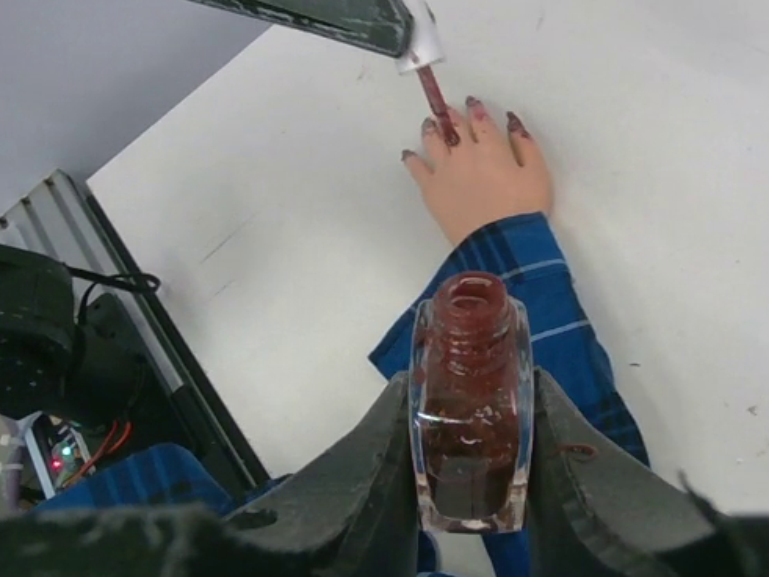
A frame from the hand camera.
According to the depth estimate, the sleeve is 39.7 centimeters from the camera.
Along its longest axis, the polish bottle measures 4.6 centimeters.
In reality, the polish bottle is 2.0 centimeters wide.
